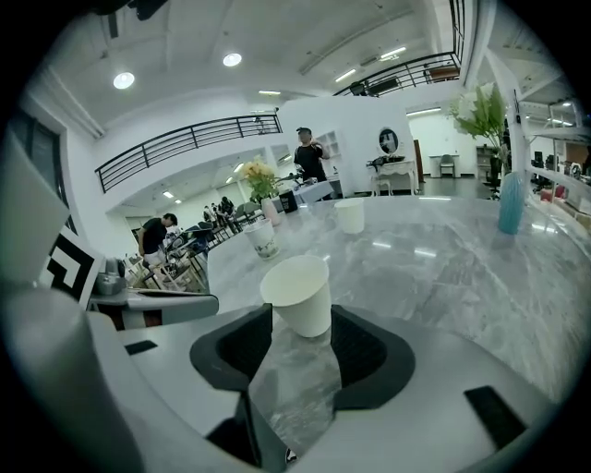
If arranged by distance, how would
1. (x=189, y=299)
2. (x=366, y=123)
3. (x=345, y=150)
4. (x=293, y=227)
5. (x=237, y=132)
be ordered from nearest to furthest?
(x=189, y=299) < (x=293, y=227) < (x=366, y=123) < (x=345, y=150) < (x=237, y=132)

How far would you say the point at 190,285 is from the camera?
195.4 cm

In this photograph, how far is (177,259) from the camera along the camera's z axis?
1614 mm

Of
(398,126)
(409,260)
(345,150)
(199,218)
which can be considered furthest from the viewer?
(199,218)

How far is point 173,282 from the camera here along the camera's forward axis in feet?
4.260

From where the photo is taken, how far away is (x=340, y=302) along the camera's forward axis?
0.569 ft

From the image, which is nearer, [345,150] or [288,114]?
[345,150]

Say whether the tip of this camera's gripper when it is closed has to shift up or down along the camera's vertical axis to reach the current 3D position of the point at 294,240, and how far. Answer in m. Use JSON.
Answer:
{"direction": "up", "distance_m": 0.046}

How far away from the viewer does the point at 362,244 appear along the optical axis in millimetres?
278

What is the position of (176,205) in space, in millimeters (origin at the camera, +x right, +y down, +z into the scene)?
(-4603, -1239, 4205)

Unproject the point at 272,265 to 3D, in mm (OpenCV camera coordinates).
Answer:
(-60, 63, 315)

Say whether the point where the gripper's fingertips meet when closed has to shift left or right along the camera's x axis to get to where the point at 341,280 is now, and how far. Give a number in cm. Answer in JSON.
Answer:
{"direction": "right", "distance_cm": 7.4}

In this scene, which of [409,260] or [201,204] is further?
[201,204]

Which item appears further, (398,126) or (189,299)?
(398,126)

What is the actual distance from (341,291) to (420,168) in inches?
198.13

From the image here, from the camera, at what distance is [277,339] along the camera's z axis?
0.492 ft

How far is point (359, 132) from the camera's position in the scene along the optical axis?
2.788m

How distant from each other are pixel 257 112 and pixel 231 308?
6.333 m

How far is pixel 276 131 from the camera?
450.8cm

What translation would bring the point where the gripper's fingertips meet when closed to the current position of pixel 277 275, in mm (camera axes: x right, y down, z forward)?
(-16, -14, 37)

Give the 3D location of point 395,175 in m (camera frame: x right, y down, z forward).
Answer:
(2.121, -1.389, 2.545)

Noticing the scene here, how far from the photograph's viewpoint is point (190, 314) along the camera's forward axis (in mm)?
116

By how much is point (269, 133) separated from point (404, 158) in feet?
14.294

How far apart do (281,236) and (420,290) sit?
0.402 m

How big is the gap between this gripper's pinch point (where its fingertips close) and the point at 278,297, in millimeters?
22

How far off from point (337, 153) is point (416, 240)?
393.6cm

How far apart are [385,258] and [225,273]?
1.234 ft
